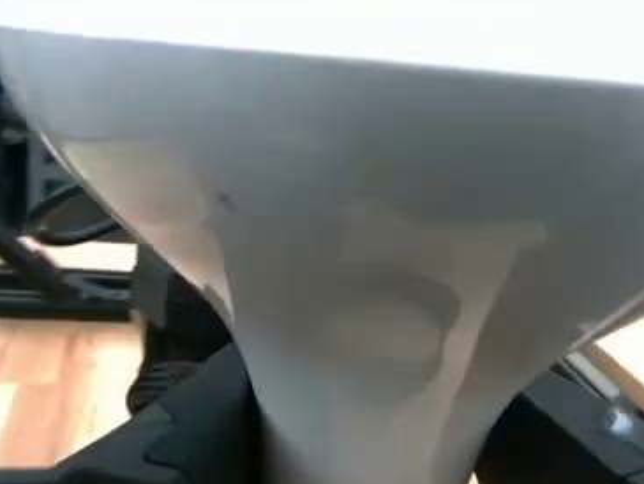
- distant one of the surface at 344,423, the surface at 23,308: surface at 23,308
- lens-to-surface at 556,311 distance (inches): 2
- line length the surface at 73,393 to the surface at 23,308 (inches): 5
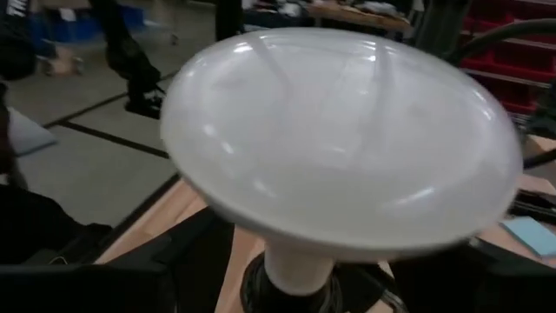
- distant one of the surface at 437,37, the surface at 148,222: surface at 148,222
- lens-to-surface at 531,199 distance (inches): 22
- line length the surface at 437,37 to the surface at 531,199 (inches): 18
